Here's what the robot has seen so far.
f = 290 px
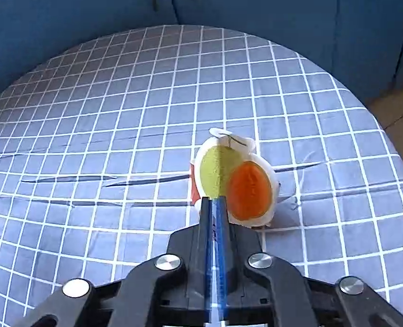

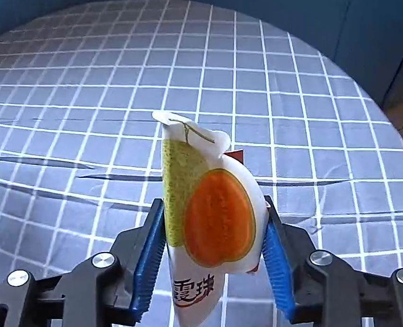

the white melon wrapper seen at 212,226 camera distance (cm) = 10.6
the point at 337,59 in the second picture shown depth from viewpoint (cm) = 63.0
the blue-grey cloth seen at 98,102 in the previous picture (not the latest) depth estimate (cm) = 30.2
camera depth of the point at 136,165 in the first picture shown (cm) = 24.4
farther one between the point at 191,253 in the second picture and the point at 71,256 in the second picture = point at 71,256 in the second picture
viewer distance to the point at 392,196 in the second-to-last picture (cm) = 17.9
